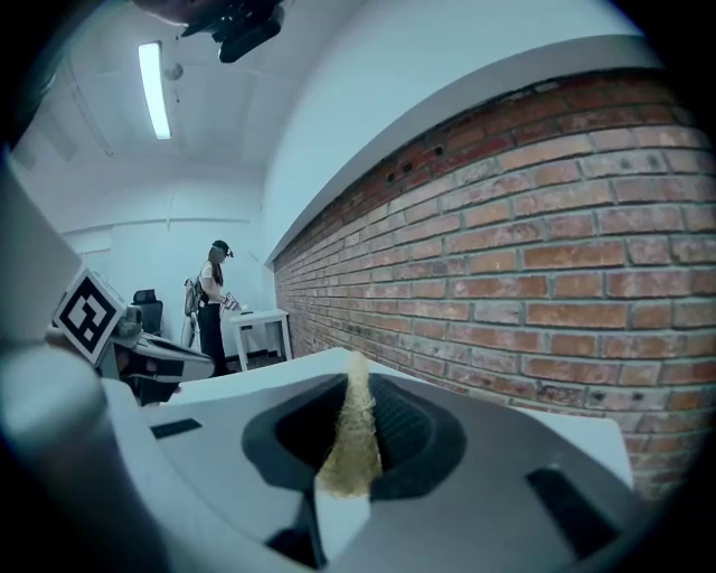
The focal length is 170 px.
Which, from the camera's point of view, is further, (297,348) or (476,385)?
(297,348)

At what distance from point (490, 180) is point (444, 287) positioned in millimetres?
294

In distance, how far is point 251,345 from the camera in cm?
218.1

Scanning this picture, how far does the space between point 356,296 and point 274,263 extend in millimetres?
1946

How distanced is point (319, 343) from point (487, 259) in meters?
1.050

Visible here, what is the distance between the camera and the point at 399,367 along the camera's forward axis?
0.563m

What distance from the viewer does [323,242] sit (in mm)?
974

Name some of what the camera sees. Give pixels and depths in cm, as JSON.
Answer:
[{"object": "sponge", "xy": [351, 448], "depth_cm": 7.8}]

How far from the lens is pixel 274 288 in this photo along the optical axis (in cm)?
228.8

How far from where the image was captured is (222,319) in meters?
1.948

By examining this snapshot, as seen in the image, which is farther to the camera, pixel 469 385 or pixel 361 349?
pixel 361 349

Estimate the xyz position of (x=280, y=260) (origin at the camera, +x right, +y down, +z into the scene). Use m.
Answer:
(-0.961, -0.366, 1.929)

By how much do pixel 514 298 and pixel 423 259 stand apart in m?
0.260

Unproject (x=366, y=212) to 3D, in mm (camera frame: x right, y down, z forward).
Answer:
(28, -321, 657)

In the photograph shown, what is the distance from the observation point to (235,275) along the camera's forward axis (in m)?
2.077

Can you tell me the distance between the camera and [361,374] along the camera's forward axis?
0.363 ft

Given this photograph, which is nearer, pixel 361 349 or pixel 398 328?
pixel 398 328

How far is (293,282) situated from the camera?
1.492 meters
